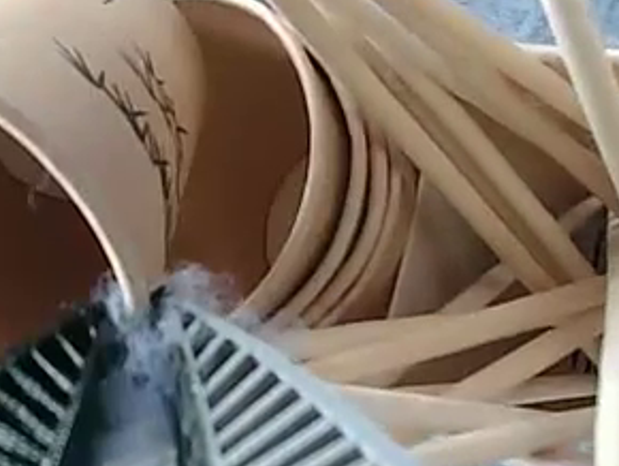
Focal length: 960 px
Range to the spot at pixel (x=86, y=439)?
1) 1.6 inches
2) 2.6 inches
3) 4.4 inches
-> 3
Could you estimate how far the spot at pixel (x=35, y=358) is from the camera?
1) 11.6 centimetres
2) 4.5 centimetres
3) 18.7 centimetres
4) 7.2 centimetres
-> 1
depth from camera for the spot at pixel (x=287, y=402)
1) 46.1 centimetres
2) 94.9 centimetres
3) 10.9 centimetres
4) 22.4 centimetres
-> 3
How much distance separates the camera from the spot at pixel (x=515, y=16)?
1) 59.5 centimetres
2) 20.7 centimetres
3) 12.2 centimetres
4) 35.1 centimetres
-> 4
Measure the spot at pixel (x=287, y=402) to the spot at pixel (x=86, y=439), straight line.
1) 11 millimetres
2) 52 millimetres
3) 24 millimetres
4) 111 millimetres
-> 3
